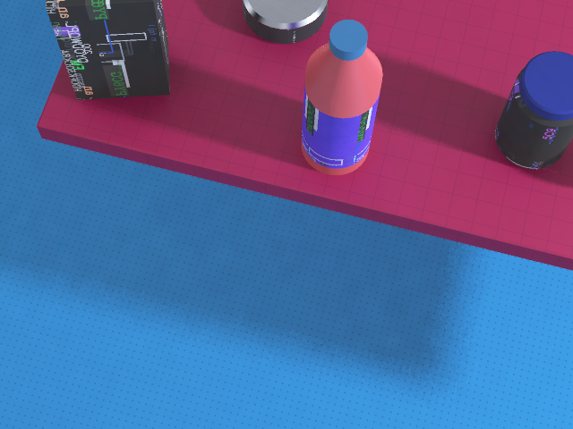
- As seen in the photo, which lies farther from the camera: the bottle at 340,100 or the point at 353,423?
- the point at 353,423
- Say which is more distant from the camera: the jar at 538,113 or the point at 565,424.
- the point at 565,424
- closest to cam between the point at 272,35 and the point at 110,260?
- the point at 272,35
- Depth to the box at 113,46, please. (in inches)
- 37 inches
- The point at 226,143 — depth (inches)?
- 40 inches
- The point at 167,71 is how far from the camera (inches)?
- 40 inches
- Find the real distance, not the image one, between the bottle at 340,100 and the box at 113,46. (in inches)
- 9 inches
